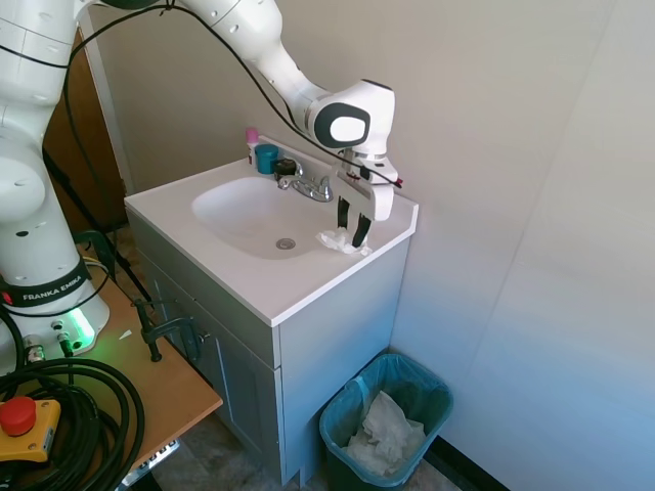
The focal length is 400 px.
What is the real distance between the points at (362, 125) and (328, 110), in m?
0.072
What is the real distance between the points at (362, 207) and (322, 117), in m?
0.208
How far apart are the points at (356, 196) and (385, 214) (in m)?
0.080
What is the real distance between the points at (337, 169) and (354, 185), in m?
0.078
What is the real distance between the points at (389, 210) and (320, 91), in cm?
26.6
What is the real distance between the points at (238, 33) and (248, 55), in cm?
4.5
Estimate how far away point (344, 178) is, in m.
0.891
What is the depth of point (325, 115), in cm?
71.3
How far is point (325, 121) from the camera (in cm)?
71.5
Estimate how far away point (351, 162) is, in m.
0.809
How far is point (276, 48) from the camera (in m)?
0.706
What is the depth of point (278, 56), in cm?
72.9
